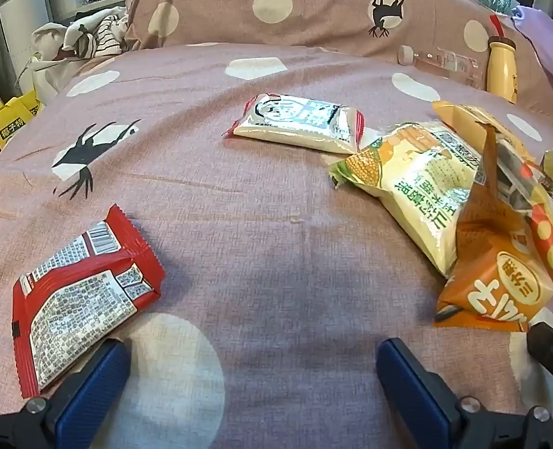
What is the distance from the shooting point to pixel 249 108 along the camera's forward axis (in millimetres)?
212

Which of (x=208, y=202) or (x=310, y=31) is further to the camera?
(x=310, y=31)

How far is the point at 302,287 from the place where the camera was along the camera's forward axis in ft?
0.402

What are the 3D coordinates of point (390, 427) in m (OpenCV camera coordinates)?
(0.043, 0.071, 0.082)

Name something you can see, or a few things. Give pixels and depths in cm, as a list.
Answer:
- red packet [81, 291]: 9.6 cm
- yellow-green corn bag [413, 189]: 13.9 cm
- white packet [298, 122]: 19.7 cm

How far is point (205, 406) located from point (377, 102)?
282 mm

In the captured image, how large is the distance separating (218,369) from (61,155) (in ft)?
0.652

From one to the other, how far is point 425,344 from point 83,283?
0.143 meters

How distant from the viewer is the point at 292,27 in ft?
1.421

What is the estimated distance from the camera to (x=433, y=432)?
5.8cm

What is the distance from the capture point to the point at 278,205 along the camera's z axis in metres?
0.155

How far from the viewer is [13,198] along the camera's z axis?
0.465ft

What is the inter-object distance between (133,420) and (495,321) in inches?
6.02

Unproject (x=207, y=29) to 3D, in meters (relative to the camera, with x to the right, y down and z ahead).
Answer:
(-0.112, -0.350, 0.429)

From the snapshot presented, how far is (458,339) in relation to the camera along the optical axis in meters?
0.106

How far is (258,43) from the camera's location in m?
0.451

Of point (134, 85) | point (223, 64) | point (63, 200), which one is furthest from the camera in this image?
point (223, 64)

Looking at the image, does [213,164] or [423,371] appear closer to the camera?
[423,371]
